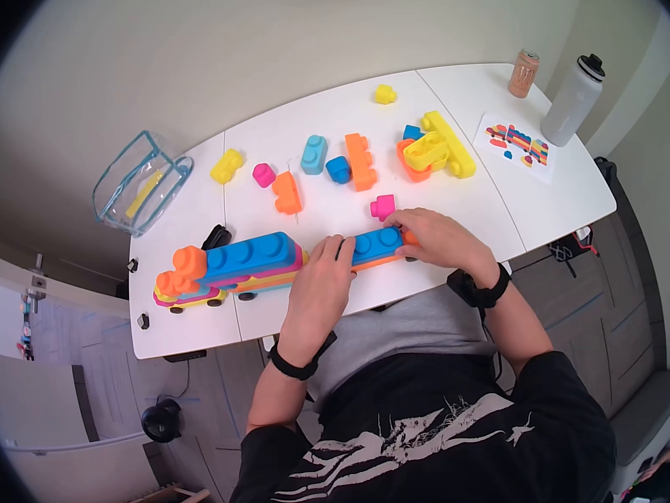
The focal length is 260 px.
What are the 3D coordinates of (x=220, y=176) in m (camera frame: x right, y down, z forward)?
(-0.280, -0.182, 0.572)

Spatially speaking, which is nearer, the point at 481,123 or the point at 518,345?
the point at 518,345

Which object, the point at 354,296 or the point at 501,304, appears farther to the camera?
the point at 354,296

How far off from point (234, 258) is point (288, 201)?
200mm

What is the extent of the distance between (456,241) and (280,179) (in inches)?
14.43

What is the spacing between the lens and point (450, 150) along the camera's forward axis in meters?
0.468

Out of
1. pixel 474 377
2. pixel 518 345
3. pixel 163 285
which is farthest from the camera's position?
pixel 163 285

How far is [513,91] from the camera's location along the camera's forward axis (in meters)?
0.525

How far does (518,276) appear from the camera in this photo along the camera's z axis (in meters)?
1.041

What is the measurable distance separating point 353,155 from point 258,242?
28.1 centimetres

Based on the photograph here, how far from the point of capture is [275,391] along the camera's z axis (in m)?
0.333

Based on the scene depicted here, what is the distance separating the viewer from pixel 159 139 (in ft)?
1.597

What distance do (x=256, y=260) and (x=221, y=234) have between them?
254 millimetres

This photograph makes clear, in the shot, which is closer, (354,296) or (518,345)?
(518,345)

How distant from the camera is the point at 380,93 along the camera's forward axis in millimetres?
565

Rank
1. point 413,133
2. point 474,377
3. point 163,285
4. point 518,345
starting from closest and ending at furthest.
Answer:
1. point 518,345
2. point 474,377
3. point 163,285
4. point 413,133

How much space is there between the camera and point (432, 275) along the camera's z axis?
0.439m

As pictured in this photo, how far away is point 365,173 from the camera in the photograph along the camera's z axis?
0.487 metres

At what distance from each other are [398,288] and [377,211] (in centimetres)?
14.4

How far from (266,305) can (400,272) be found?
0.264 meters

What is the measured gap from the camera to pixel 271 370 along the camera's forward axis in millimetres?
337

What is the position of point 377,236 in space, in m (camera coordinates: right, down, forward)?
(0.067, -0.024, 0.412)

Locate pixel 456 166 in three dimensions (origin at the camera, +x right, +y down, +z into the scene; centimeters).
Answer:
(24.2, -17.3, 46.5)
